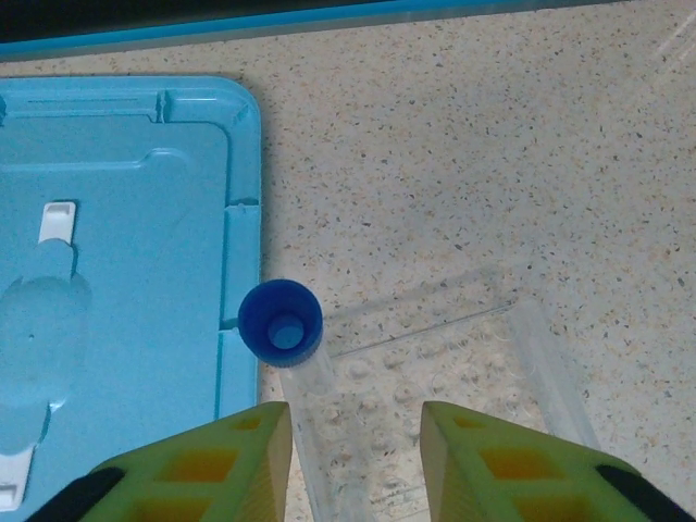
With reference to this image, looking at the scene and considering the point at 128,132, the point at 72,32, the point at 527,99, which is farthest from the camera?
the point at 72,32

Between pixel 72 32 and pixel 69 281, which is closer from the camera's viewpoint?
pixel 69 281

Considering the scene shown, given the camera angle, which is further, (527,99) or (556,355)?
(527,99)

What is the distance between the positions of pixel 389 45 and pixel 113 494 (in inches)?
12.72

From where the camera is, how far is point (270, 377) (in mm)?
232

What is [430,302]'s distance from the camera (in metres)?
0.25

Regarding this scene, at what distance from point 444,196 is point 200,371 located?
0.18 meters

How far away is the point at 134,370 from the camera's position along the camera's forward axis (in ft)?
0.74

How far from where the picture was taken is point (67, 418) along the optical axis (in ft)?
0.71

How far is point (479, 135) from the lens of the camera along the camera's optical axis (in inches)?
11.25

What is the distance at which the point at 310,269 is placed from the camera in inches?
9.95

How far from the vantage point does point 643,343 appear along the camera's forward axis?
24.2 cm

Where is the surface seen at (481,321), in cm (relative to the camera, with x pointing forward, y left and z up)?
(24.4, -7.6, -3.2)

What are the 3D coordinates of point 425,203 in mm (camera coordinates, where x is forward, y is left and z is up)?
(268, -48, 39)

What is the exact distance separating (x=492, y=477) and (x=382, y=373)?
6.91 inches

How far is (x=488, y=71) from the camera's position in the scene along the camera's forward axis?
0.30m

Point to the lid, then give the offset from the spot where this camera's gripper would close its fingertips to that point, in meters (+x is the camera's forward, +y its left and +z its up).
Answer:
(121, 273), offset (0.151, 0.133, 0.030)

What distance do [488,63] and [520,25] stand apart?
0.05 metres
